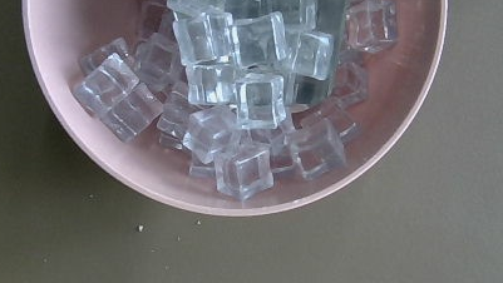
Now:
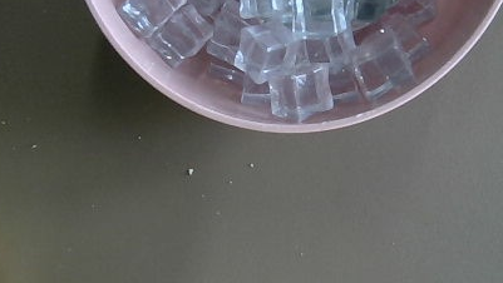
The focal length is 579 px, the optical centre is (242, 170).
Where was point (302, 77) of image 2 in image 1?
[245, 162]
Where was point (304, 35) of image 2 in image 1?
[247, 124]
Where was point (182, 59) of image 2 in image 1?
[133, 134]
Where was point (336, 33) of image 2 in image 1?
[276, 123]
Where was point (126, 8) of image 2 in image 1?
[79, 88]
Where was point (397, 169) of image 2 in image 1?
[332, 227]
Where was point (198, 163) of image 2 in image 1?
[148, 221]
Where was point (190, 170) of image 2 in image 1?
[139, 227]
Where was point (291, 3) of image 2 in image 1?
[235, 92]
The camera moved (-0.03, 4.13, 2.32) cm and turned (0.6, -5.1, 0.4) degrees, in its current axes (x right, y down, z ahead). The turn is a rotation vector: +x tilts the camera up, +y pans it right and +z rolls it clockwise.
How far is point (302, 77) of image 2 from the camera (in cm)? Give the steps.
In image 1: (245, 162)
Lens distortion: small
Corrected for the turn = (245, 162) rotated by (-0.6, 5.1, -0.4) degrees = (297, 168)
Shift in y = 168 - 77 = 91 px
Pixels from centre = 168 - 170 = -2 px
Depth = (focal length · move down - pixels from centre · move ahead) / shift = (579 · 4.13 - (-2) · 2.32) / 91 = (2391.27 - (-4.64)) / 91 = 2395.91 / 91 = 26.3 cm
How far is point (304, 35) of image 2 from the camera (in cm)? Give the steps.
In image 1: (247, 124)
Lens distortion: small
Corrected for the turn = (247, 124) rotated by (-0.6, 5.1, -0.4) degrees = (298, 130)
Shift in y = 130 - 35 = 95 px
Pixels from centre = 130 - 170 = -40 px
Depth = (focal length · move down - pixels from centre · move ahead) / shift = (579 · 4.13 - (-40) · 2.32) / 95 = (2391.27 - (-92.8)) / 95 = 2484.07 / 95 = 26.1 cm
